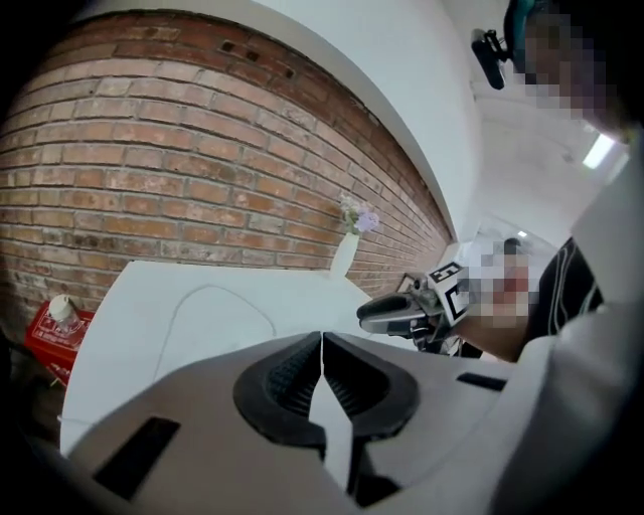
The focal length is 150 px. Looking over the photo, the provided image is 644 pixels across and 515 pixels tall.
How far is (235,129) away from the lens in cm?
29.3

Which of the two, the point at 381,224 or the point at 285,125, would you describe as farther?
the point at 381,224

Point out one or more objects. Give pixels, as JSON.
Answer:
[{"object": "thin cable", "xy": [208, 288]}]

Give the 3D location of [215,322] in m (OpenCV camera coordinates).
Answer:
(-0.215, 0.132, 0.258)

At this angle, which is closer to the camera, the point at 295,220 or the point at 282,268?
the point at 295,220

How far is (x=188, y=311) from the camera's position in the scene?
246 mm

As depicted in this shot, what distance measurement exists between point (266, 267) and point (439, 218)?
1.767 meters

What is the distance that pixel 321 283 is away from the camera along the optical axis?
583mm

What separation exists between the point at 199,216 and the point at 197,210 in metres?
0.017

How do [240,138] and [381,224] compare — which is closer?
[240,138]

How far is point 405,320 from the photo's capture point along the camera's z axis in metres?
0.205

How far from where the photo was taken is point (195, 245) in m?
0.365

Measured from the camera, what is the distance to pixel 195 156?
272 millimetres

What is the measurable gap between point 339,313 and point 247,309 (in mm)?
262

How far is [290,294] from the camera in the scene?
1.472 ft

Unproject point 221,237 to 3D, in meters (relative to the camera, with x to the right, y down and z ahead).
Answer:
(-0.297, -0.058, 0.402)

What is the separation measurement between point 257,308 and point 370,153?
71.0cm

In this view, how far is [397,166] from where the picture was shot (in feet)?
2.244
